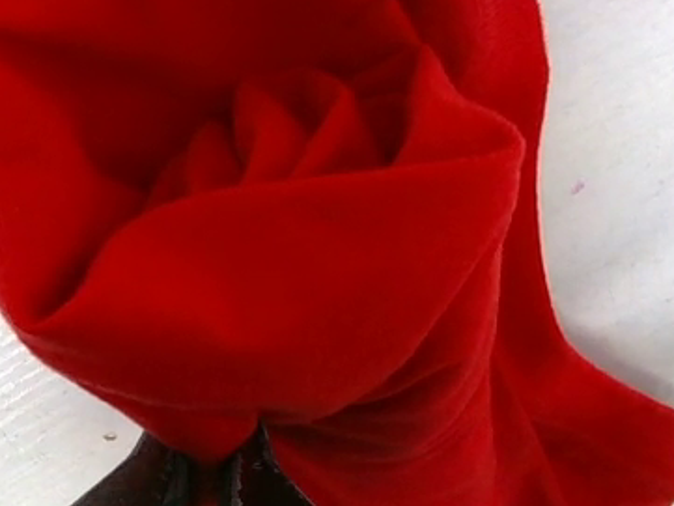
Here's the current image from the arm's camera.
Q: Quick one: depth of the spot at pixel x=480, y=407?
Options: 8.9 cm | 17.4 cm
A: 17.4 cm
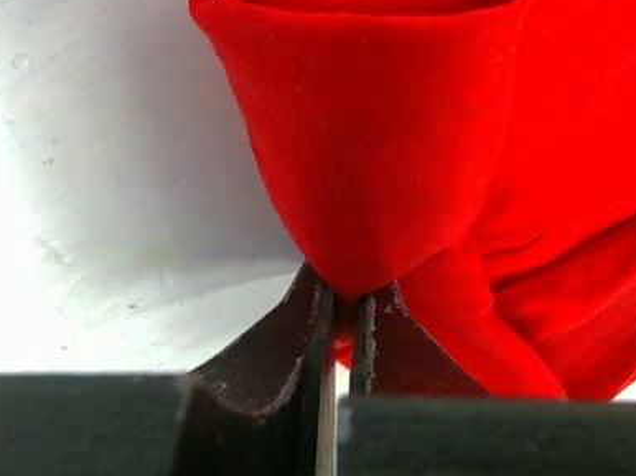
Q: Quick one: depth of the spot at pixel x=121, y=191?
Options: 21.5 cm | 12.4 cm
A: 12.4 cm
